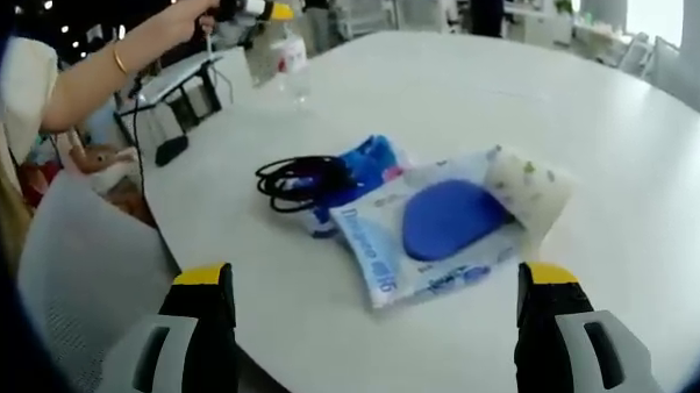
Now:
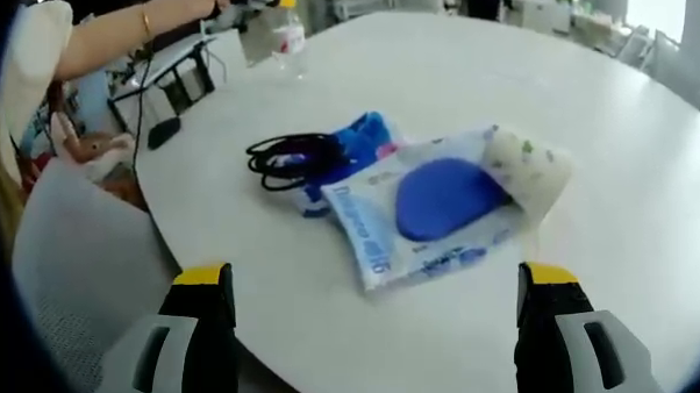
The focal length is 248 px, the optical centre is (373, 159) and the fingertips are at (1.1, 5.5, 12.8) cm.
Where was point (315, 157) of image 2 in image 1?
[323, 180]
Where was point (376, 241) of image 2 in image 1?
[383, 261]
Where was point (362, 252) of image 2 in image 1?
[370, 273]
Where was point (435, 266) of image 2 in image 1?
[440, 285]
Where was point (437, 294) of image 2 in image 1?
[442, 311]
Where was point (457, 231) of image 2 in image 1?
[461, 251]
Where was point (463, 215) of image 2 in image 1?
[467, 235]
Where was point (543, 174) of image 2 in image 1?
[543, 194]
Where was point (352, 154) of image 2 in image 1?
[359, 177]
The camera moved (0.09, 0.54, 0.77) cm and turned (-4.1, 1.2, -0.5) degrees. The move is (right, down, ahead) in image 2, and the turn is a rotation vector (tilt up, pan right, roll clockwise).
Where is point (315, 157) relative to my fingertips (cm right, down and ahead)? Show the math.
Same point in image 1: (323, 180)
Lens distortion: small
Without the rotation = (323, 180) rotated by (4.1, -1.2, 0.5) degrees = (318, 162)
Parallax in y = 162 − 157 = 5 px, too small to triangulate
Depth by eye ≈ 25.0 cm
Right of the camera ≈ -6.0 cm
Down from the camera ≈ -0.2 cm
Offset = (right, down, depth) − fingertips = (-6.0, -0.2, 25.0) − (1.1, 5.5, 12.8) = (-7.1, -5.7, 12.2) cm
Between the fingers? no
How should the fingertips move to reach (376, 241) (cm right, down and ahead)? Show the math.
Same point in image 1: (383, 261)
Lens distortion: small
Without the rotation = (383, 261) rotated by (4.1, -1.2, 0.5) degrees = (377, 241)
Parallax in x = 377 − 376 = 1 px, too small to triangulate
Depth by eye ≈ 18.8 cm
Right of the camera ≈ 0.2 cm
Down from the camera ≈ 6.4 cm
Offset = (right, down, depth) − fingertips = (0.2, 6.4, 18.8) − (1.1, 5.5, 12.8) = (-0.9, 0.9, 6.0) cm
Between the fingers? no
